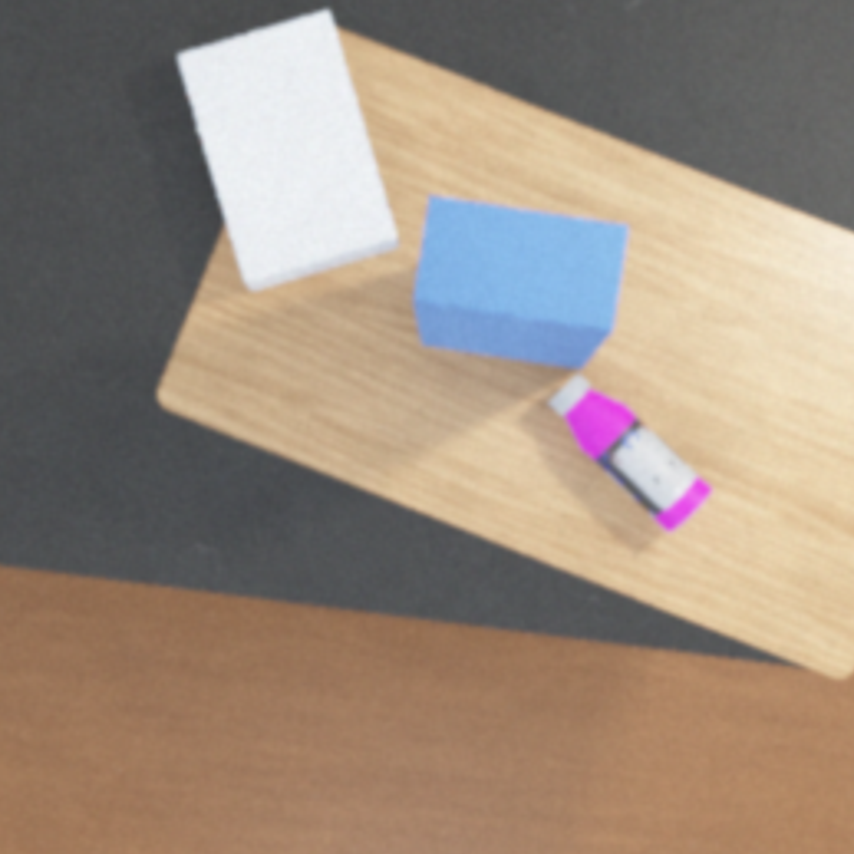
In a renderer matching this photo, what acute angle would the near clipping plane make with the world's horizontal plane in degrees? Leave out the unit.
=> 4
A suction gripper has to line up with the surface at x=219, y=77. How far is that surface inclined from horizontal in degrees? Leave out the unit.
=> 0
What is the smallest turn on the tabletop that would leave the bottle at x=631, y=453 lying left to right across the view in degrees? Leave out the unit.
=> 44
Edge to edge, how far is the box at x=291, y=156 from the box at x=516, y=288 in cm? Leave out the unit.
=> 2.8
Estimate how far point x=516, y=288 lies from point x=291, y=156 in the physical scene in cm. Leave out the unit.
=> 26.0
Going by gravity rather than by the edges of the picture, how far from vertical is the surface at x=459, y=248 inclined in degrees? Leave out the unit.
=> 90
